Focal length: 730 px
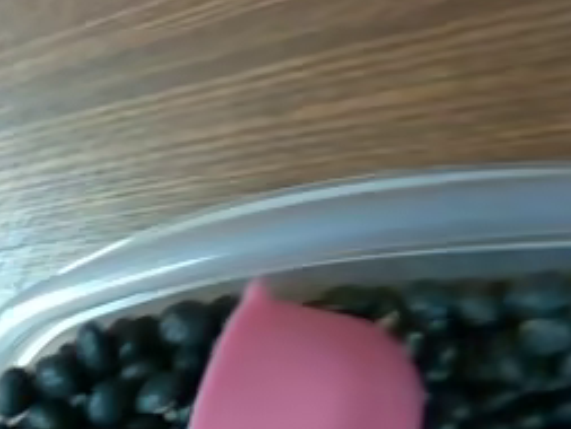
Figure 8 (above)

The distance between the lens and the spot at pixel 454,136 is 7 inches.
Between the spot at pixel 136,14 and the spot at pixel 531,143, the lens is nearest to the spot at pixel 531,143.
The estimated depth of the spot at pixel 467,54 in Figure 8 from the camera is 7 inches.
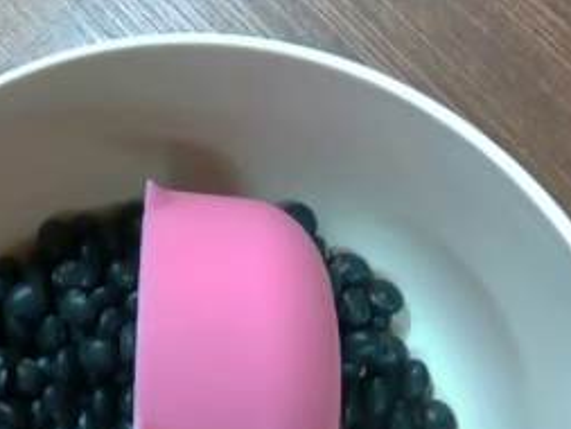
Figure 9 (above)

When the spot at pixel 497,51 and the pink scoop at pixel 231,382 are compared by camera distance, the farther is the spot at pixel 497,51.
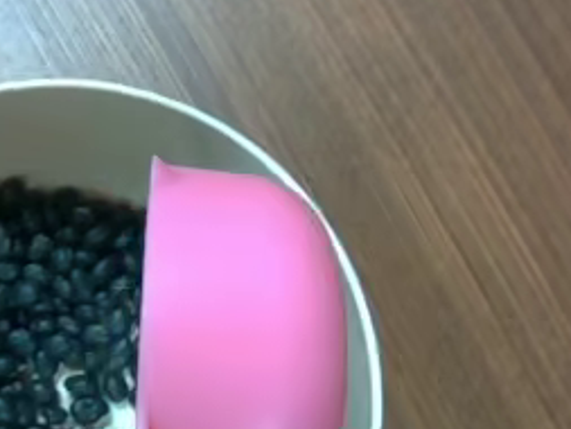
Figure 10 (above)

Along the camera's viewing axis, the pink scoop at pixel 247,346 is 5 inches out.
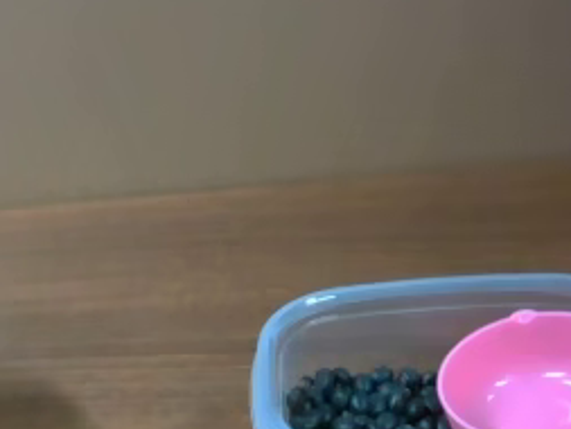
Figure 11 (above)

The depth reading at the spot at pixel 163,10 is 22 inches.
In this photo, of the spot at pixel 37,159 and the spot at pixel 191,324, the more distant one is the spot at pixel 37,159.
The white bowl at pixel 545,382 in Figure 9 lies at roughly 6 inches from the camera.
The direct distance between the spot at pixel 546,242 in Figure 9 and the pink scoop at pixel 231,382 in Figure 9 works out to 2 inches.
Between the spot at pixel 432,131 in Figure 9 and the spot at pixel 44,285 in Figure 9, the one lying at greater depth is the spot at pixel 44,285 in Figure 9.
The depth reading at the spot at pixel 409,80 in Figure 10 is 13 inches.
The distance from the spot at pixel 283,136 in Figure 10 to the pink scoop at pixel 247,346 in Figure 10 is 8 inches.
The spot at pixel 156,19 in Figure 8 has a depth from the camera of 8 inches.
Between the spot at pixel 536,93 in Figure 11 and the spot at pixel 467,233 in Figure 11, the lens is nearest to the spot at pixel 467,233 in Figure 11.
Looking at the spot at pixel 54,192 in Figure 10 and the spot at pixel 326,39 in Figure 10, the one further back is the spot at pixel 326,39 in Figure 10.
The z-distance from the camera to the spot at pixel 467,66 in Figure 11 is 24 inches.
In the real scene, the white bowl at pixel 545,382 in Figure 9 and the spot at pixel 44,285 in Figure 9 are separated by 4 inches, point to point.
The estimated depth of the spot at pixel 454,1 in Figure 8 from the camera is 7 inches.
